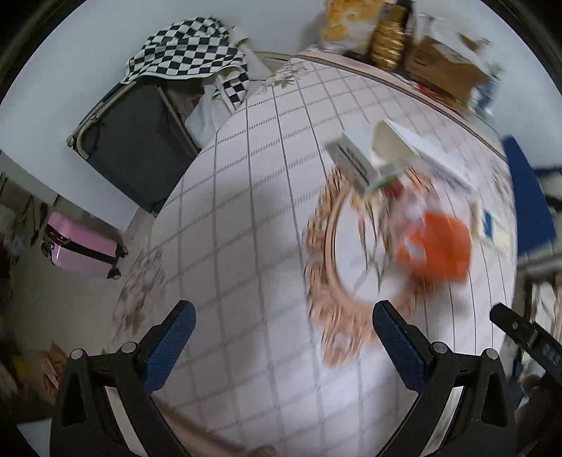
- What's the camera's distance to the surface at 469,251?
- 22.5 cm.
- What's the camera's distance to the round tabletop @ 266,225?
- 28.1 cm.
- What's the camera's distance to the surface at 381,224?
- 27.7 cm.
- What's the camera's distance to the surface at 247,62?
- 65.0 cm.
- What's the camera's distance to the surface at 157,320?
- 24.5 cm.
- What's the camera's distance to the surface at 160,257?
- 27.2 cm.
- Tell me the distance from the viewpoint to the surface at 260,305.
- Roughly 25.1 cm.
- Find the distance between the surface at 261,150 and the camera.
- Roughly 31.9 cm.
